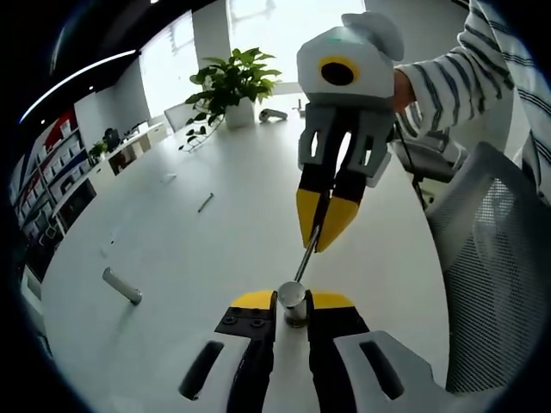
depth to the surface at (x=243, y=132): 622mm
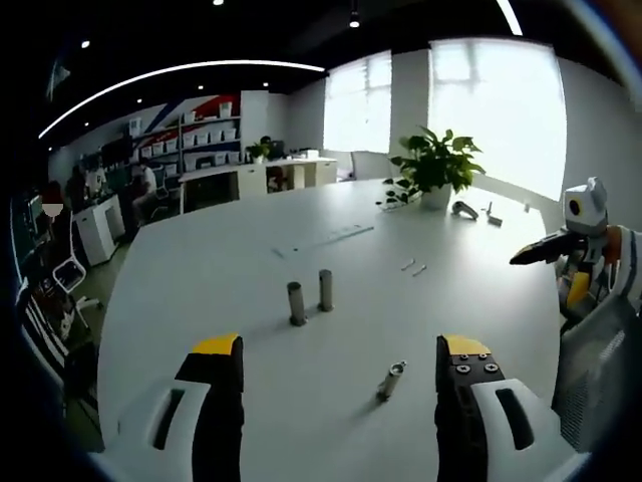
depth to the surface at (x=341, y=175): 3598mm
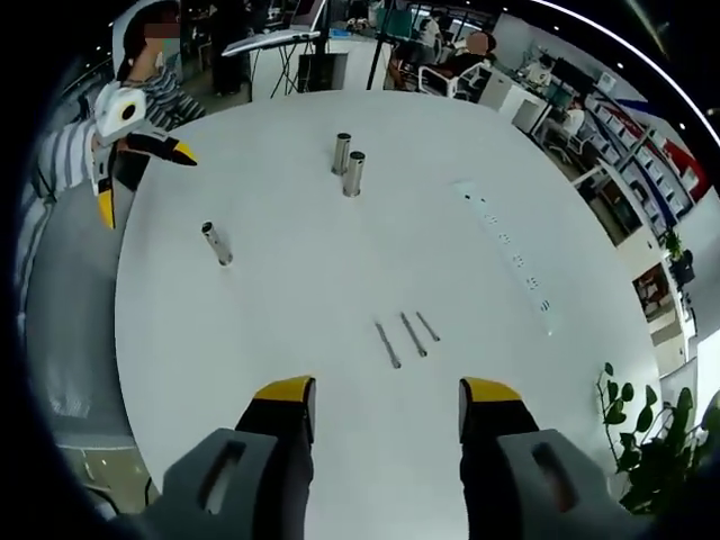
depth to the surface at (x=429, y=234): 313mm
